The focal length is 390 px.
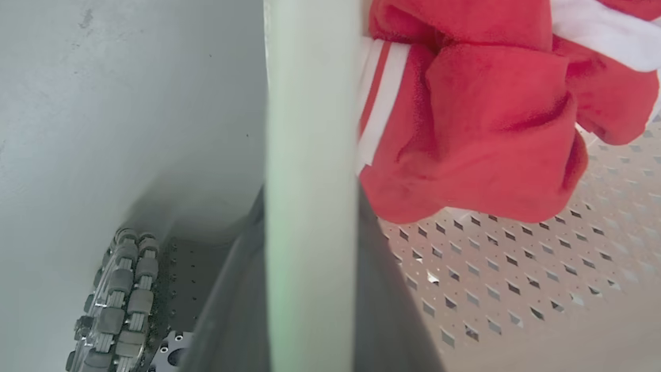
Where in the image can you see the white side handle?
[311,64]

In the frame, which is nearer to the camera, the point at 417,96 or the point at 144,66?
the point at 417,96

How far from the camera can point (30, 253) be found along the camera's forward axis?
456mm

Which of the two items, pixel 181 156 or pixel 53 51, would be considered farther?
pixel 181 156

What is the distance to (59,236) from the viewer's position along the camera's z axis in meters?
0.455

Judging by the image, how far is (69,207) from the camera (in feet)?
1.446

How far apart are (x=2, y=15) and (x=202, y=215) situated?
293 mm

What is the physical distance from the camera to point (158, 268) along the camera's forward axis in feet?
1.368

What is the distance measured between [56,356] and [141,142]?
13.78 inches

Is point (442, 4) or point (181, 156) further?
point (181, 156)

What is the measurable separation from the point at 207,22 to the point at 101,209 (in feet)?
0.825

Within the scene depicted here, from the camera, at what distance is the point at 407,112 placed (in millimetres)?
165

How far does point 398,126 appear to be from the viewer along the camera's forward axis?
0.167 meters

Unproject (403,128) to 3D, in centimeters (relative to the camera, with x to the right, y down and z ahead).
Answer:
(3.2, -2.5, 16.7)

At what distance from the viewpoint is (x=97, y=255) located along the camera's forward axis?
1.578ft

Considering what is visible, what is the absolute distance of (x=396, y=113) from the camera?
0.166 metres

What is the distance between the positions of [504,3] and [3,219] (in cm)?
52.9

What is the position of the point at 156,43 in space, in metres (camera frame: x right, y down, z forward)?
(-0.180, -0.147, 0.383)
